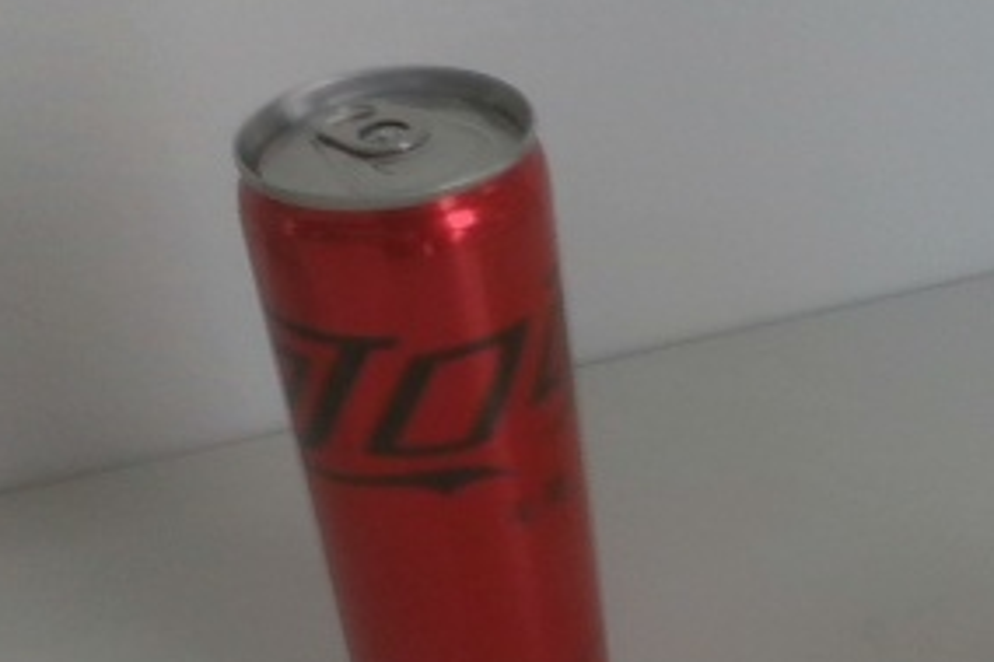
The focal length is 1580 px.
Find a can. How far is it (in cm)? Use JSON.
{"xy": [421, 429], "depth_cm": 28.1}
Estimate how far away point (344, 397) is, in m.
0.28
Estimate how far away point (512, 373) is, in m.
0.28
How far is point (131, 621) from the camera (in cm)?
40.6
